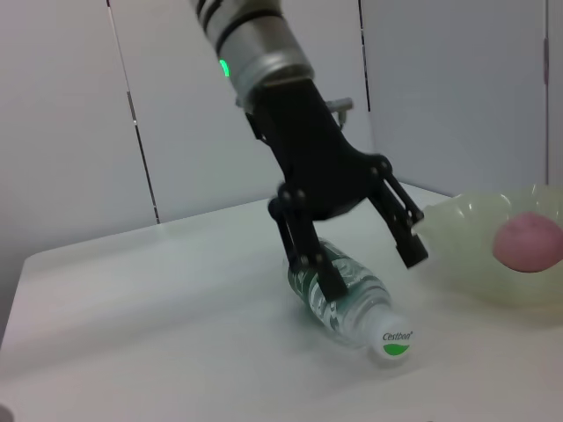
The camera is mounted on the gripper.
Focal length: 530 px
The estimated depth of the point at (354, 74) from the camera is 922 mm.
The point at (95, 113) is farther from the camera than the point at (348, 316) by 376 mm.
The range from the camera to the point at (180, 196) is 861 mm.
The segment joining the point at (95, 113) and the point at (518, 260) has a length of 601 mm.
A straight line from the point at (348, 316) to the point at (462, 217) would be 227 mm long.
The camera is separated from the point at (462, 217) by 571 mm.
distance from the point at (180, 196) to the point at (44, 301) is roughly 297 mm
